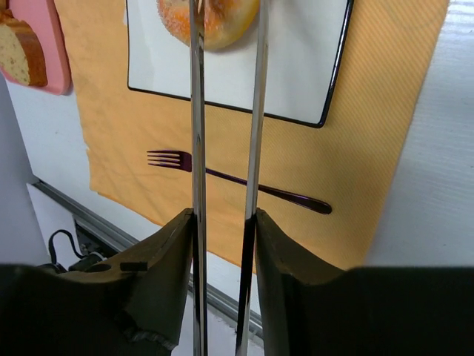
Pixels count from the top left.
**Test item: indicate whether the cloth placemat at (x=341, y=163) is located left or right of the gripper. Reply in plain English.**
To bring the tool in line with the cloth placemat, nudge it right.

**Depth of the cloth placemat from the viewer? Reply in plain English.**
The cloth placemat sits 0.229 metres from the camera.

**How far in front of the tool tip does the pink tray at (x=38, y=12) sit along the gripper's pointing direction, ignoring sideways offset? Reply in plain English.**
Moving straight along its axis, the tool tip reaches the level of the pink tray after 0.345 metres.

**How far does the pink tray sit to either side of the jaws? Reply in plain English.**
The horizontal offset in the image from the tool tip to the pink tray is 0.268 metres to the left.

